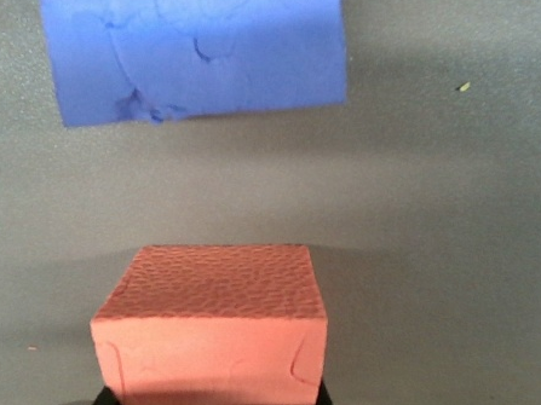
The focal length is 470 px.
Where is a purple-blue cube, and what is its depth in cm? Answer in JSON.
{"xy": [191, 17], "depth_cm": 9.4}
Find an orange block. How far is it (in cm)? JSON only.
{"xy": [209, 325], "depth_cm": 12.1}
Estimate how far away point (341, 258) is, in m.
0.171
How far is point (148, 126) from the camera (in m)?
0.158
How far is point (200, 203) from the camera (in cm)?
16.6
